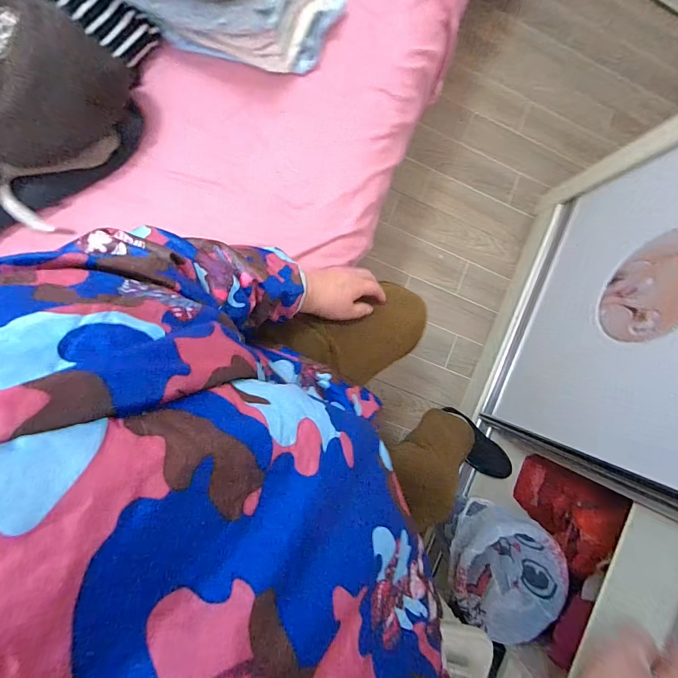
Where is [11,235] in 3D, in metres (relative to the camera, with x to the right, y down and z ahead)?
(-0.478, -0.152, 0.509)

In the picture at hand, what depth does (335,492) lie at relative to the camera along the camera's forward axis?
15.7cm

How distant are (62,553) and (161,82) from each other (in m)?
0.668

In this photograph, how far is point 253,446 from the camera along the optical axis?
0.122m

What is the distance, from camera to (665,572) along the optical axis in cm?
61.0

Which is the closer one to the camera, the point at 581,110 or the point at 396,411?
the point at 396,411

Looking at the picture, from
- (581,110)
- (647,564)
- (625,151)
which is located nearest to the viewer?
(647,564)

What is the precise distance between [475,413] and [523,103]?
1.109 meters

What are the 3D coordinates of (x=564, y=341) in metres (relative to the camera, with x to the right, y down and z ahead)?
(0.581, 0.005, 0.901)

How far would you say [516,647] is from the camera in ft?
2.704

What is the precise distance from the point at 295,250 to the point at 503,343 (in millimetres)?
838

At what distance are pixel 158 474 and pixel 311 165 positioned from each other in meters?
0.579

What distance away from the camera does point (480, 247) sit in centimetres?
126.8

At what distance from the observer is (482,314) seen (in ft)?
4.068

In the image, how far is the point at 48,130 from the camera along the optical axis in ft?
1.503

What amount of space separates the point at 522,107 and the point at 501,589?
5.061 ft

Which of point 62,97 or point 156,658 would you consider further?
point 62,97

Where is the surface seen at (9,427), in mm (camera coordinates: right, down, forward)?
(-76, 20, 81)

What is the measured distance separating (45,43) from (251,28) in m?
0.248

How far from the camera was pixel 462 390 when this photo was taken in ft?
4.002

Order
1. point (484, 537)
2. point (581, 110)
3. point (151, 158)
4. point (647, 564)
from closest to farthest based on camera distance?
point (151, 158)
point (647, 564)
point (484, 537)
point (581, 110)

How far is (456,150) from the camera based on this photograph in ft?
4.149

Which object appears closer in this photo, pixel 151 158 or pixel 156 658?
pixel 156 658
